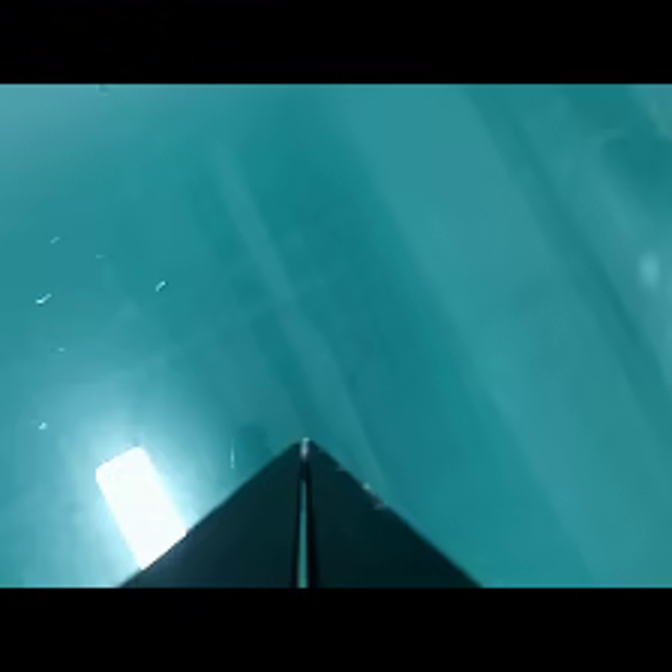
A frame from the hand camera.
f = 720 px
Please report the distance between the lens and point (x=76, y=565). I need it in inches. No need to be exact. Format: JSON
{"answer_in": 17}

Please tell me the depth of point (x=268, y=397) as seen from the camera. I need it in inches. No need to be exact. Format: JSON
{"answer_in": 18}

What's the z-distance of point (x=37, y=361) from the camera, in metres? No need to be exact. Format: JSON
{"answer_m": 0.46}

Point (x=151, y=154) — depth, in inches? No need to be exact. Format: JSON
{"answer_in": 19}

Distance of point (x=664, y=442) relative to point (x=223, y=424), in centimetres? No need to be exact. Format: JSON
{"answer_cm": 29}

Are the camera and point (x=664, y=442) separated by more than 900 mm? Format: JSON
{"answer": false}

